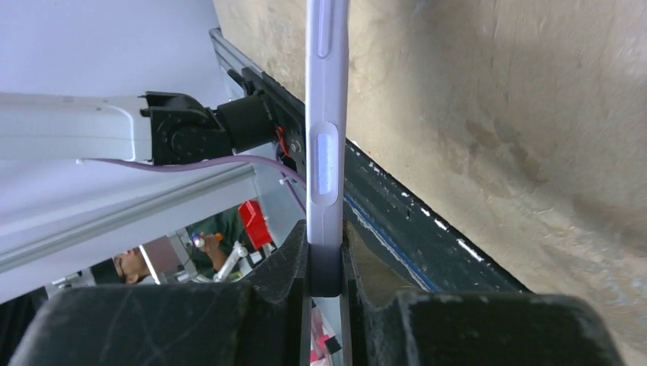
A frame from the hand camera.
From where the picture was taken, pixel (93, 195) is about 69.2 centimetres away.
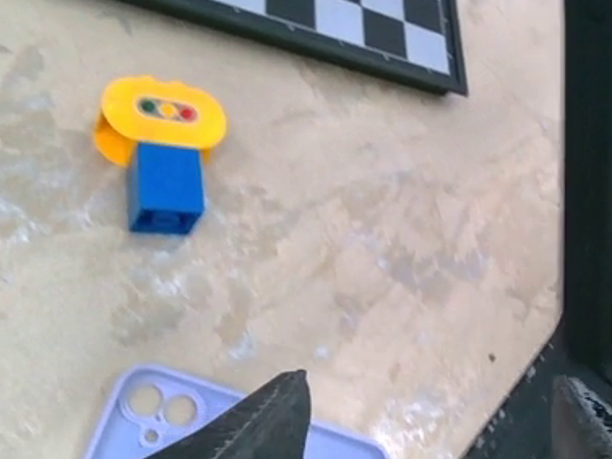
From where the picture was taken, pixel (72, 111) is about 41.9 centimetres away.
